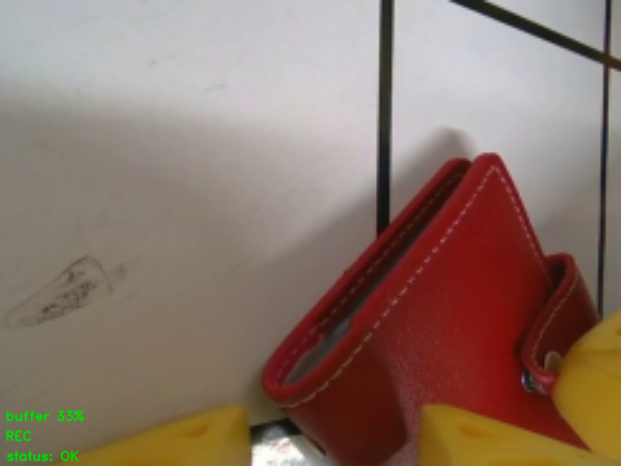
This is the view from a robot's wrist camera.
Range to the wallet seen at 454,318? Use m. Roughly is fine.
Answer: 0.11
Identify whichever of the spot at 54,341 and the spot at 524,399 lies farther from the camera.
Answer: spot at 524,399
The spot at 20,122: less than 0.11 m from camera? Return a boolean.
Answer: True
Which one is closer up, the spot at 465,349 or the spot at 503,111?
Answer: spot at 465,349
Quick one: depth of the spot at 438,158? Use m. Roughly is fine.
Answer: 0.12
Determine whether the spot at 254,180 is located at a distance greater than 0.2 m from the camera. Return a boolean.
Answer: False
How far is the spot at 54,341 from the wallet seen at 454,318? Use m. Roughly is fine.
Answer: 0.08
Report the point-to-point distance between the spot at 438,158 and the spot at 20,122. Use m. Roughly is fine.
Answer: 0.09
